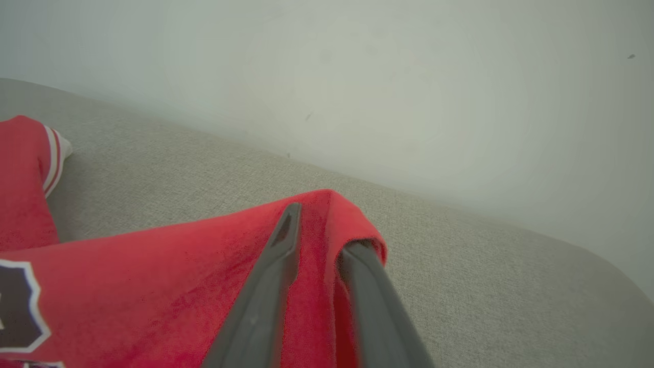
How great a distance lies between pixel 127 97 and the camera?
1.613ft

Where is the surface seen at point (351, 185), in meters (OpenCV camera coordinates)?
(0.029, -0.022, 0.302)

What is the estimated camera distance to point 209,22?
37.5 cm

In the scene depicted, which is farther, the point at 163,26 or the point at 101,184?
the point at 163,26

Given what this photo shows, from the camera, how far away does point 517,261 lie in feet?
0.802

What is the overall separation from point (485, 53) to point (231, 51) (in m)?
0.370

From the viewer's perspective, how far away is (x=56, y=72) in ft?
1.642

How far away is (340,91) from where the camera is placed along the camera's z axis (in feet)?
1.277

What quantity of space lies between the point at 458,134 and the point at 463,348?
317mm

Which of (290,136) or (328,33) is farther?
(290,136)

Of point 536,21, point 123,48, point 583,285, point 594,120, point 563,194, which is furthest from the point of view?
point 123,48

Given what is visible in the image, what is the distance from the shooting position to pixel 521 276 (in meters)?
0.229

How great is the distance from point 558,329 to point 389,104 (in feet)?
1.087

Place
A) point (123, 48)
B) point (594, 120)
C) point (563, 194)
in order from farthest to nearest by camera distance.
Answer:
point (123, 48), point (563, 194), point (594, 120)

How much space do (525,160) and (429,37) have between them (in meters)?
0.238

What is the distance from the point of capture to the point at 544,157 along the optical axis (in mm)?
369

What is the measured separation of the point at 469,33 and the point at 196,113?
0.467m

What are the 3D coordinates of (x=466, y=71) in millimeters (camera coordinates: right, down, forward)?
(189, -180, 333)

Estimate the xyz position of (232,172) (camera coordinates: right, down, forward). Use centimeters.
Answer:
(-11.0, -3.6, 28.7)

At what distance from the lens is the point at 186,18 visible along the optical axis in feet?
1.242

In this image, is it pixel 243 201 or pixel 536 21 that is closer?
pixel 243 201

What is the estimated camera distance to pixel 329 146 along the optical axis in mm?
450

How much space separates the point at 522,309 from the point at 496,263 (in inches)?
1.83
